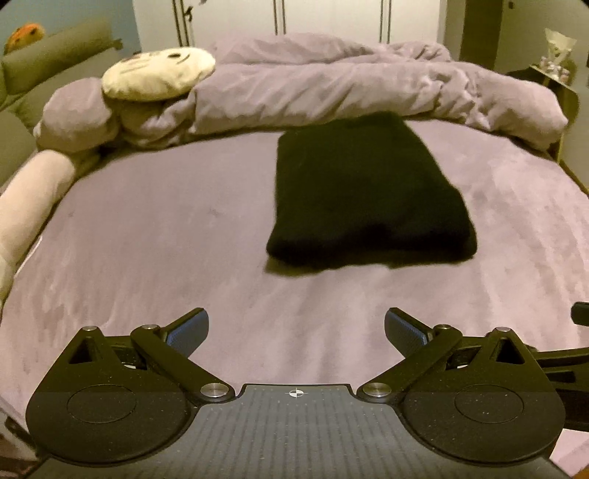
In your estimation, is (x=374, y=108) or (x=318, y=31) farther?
(x=318, y=31)

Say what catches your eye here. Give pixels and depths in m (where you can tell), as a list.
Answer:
- rumpled purple duvet [350,92]: 0.579 m
- pale bolster pillow [26,199]
- black garment [368,195]: 0.332 m
- cream plush toy [158,74]: 0.502 m
- purple bed sheet [154,235]: 0.396 m

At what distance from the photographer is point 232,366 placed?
26.1 centimetres

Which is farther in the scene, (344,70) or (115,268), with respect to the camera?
(344,70)

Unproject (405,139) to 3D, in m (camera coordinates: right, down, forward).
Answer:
(0.186, -0.174, 0.411)

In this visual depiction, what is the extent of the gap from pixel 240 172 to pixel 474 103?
669 mm

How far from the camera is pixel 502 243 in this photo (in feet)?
1.121

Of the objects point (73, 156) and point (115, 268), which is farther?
point (73, 156)

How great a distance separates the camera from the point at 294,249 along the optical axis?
31.7cm

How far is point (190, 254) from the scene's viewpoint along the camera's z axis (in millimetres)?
367

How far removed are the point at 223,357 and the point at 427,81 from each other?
2.514 ft

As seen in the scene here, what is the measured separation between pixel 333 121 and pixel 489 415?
65.5cm

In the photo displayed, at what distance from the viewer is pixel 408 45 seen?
84.8 cm

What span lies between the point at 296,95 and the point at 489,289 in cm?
55.9

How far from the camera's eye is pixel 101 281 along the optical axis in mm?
335

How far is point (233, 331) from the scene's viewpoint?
0.288 metres

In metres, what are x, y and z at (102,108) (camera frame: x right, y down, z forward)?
(-0.475, -0.334, 0.497)

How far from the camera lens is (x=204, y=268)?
0.349 m
